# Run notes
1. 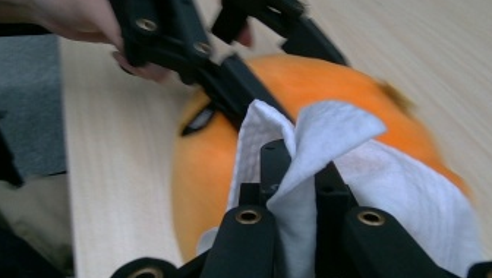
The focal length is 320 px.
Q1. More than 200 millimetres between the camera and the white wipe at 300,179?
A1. Nope.

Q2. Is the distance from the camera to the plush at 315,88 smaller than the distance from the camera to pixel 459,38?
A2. Yep.

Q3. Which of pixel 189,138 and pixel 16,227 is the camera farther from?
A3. Pixel 16,227.

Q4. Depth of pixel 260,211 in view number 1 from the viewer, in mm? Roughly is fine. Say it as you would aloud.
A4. Seventy millimetres.

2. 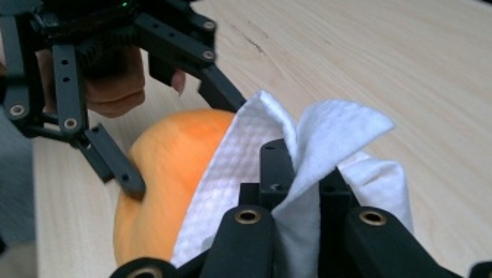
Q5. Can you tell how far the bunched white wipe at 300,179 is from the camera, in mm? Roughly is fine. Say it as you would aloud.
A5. Seventy-five millimetres.

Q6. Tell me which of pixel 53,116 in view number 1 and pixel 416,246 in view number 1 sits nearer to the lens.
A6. Pixel 416,246 in view number 1.

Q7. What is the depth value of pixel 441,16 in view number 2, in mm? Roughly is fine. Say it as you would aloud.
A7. Four hundred twenty-three millimetres.

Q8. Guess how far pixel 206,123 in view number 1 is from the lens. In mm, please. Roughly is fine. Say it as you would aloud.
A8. One hundred twenty-five millimetres.

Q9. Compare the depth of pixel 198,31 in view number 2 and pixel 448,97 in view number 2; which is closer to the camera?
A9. Pixel 198,31 in view number 2.

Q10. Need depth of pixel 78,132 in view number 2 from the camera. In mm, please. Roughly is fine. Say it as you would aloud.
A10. One hundred forty-six millimetres.

